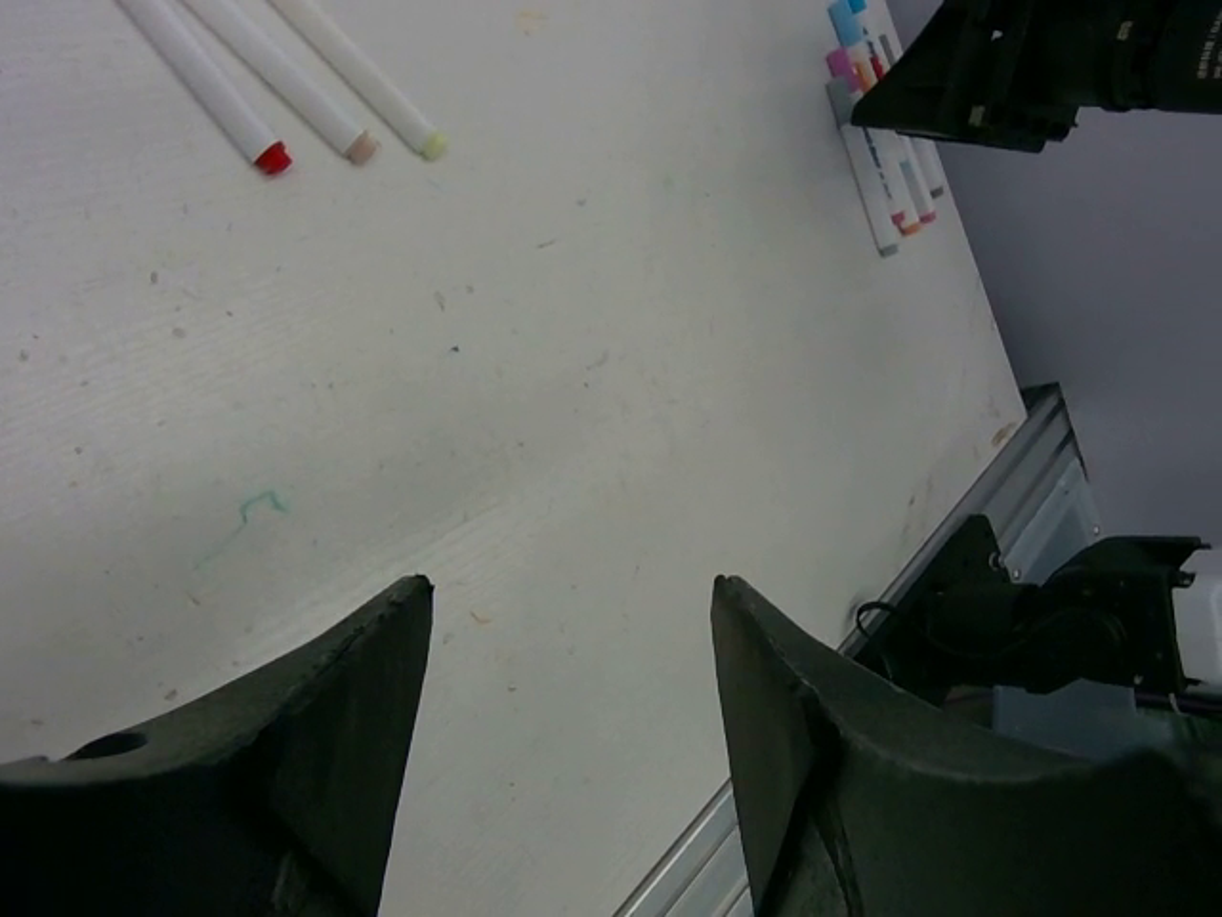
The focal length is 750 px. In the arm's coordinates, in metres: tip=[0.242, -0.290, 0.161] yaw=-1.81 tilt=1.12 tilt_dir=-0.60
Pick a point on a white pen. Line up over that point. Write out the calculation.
White pen: pixel (319, 119)
Where the gripper would land: (347, 584)
Offset right in the picture: about -0.024 m
Offset up in the picture: about 0.171 m
Picture right, in the arm's axes = (cos(yaw), sin(yaw)) = (cos(-1.81), sin(-1.81)) = (-0.237, -0.972)
Picture up, in the arm's axes = (-sin(yaw), cos(yaw)) = (0.972, -0.237)
Move = offset right * picture right + offset up * picture up = -0.024 * (-0.237, -0.972) + 0.171 * (0.972, -0.237) = (0.172, -0.017) m
Goal = tip + move = (0.242, -0.290) + (0.172, -0.017) = (0.414, -0.307) m
Distance to move = sqrt(0.172^2 + (-0.017)^2) = 0.173 m
Lined up to begin with (within 0.02 m)? 0.173 >= 0.02, so no
